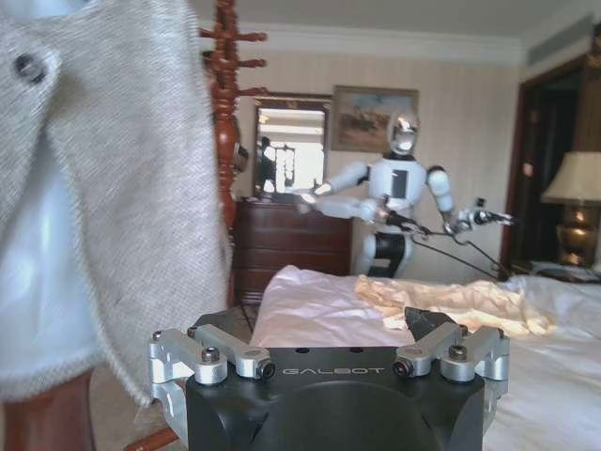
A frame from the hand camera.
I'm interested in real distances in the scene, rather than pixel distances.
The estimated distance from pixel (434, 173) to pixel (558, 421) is 135 cm.
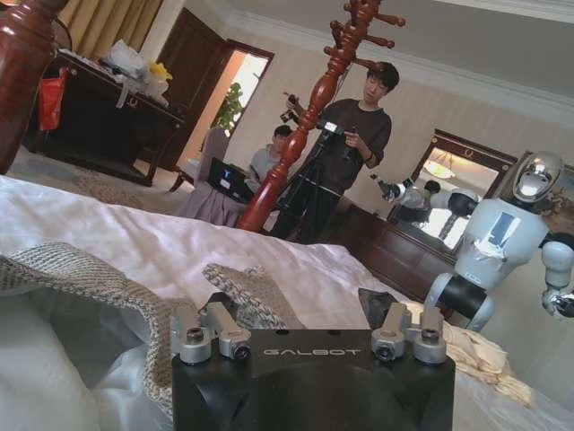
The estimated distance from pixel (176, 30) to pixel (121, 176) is 226 cm.
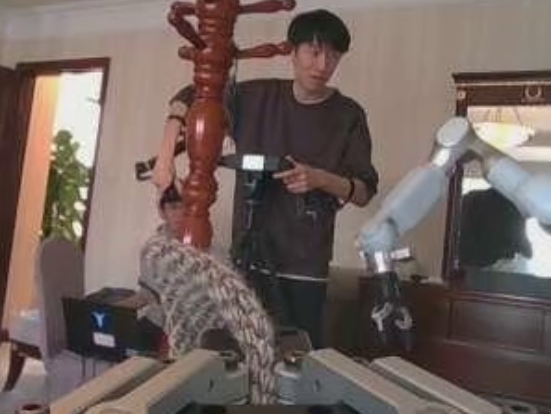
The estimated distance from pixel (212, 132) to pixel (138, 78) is 344 cm.
